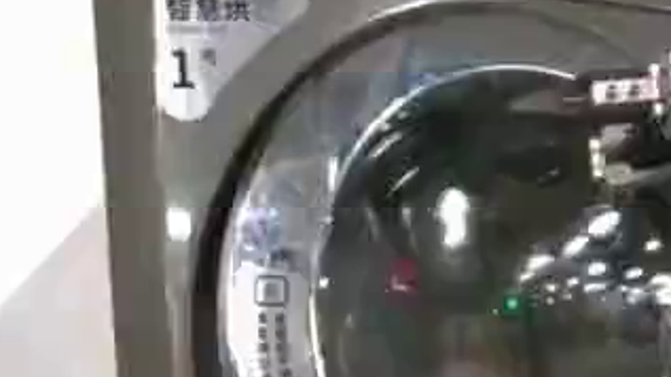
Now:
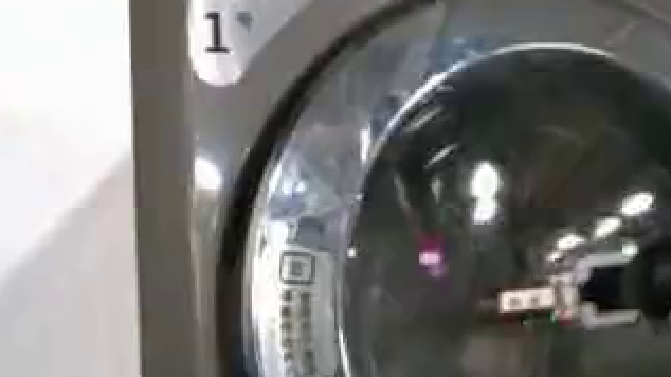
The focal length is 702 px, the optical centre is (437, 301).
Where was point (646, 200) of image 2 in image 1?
[612, 218]
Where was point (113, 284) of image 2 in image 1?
[87, 333]
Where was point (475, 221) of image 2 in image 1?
[445, 243]
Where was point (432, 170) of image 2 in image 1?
[400, 194]
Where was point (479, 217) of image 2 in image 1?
[449, 239]
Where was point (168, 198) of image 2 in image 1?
[141, 230]
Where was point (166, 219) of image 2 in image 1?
[139, 251]
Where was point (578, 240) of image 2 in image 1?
[548, 260]
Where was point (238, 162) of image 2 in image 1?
[208, 192]
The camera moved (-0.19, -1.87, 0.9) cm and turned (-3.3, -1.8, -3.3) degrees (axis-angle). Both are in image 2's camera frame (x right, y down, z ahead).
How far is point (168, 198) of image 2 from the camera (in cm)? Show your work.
Match in image 1: (141, 230)
Lens distortion: small
With the camera's turn undone = (141, 230) rotated by (3.3, 1.8, 3.3) degrees = (170, 174)
Disparity in y = 174 - 198 = -24 px
Pixels from centre = 174 - 301 = -127 px
Depth = (focal length × move down - pixels from centre × move ahead) / disparity = (702 × (-1.87) - (-127) × 0.9) / (-24) = (-1312.74 - (-114.3)) / (-24) = -1198.44 / (-24) = 49.9 cm
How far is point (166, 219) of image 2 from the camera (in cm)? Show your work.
Match in image 1: (139, 251)
Lens distortion: small
With the camera's turn undone = (139, 251) rotated by (3.3, 1.8, 3.3) degrees = (167, 195)
Disparity in y = 195 - 219 = -24 px
Pixels from centre = 195 - 301 = -106 px
Depth = (focal length × move down - pixels from centre × move ahead) / disparity = (702 × (-1.87) - (-106) × 0.9) / (-24) = (-1312.74 - (-95.4)) / (-24) = -1217.34 / (-24) = 50.7 cm
